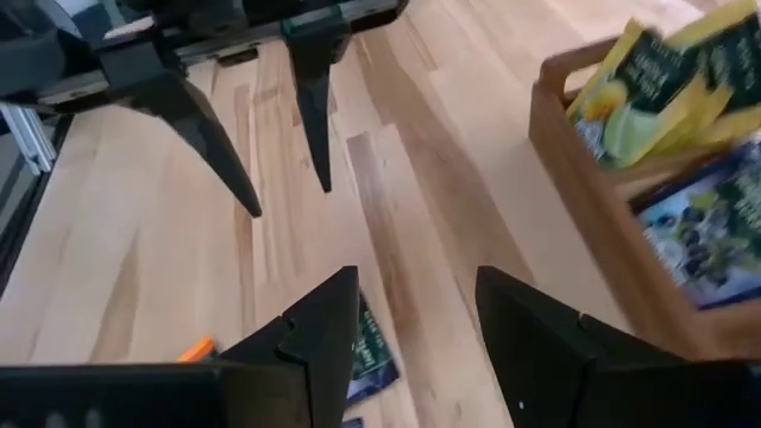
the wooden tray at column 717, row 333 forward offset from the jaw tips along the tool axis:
26 mm.
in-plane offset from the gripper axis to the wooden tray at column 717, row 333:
Right by 117 mm, then down by 39 mm.
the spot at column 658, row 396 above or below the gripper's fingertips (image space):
Below.
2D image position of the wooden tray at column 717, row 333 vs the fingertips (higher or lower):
Lower.
